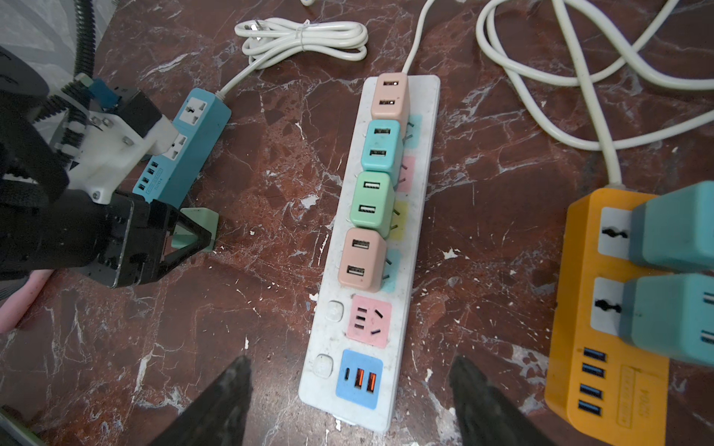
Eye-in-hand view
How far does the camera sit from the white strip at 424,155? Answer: Somewhere near 9.2 inches.
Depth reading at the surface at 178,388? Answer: Close to 10.9 inches.
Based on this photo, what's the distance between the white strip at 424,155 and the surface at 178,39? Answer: Just about 19.0 inches.
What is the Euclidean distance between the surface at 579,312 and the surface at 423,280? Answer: That's roughly 4.3 inches.
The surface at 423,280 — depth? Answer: Somewhere near 9.3 inches.
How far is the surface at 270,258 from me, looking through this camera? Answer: 11.2 inches, roughly.
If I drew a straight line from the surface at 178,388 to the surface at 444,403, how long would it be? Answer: Just about 10.9 inches.
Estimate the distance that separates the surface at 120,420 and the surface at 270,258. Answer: That's roughly 9.6 inches.
